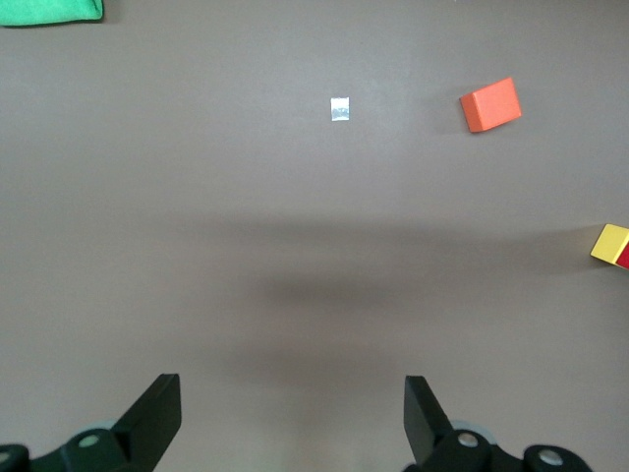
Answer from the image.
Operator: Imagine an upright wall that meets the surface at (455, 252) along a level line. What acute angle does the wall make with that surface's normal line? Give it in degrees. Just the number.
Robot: 0
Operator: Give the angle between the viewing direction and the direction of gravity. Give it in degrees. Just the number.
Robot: 13
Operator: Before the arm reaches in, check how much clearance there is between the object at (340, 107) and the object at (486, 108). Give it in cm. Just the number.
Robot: 14.4
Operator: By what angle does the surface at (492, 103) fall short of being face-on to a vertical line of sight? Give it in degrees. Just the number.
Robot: 2
